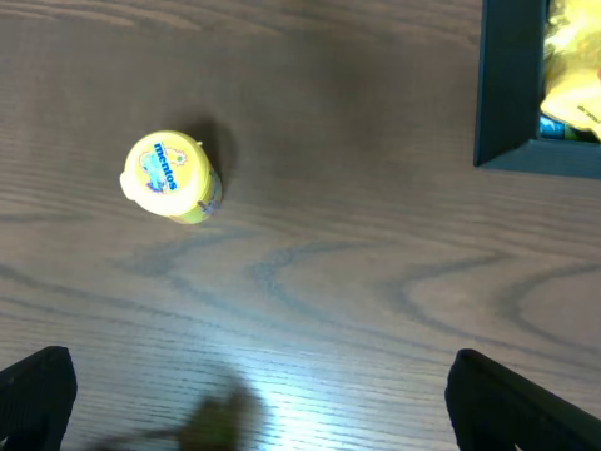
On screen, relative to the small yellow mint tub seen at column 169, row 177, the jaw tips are lower.
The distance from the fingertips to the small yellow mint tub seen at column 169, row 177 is 0.188 m.
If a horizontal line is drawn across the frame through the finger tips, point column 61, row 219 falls above it.
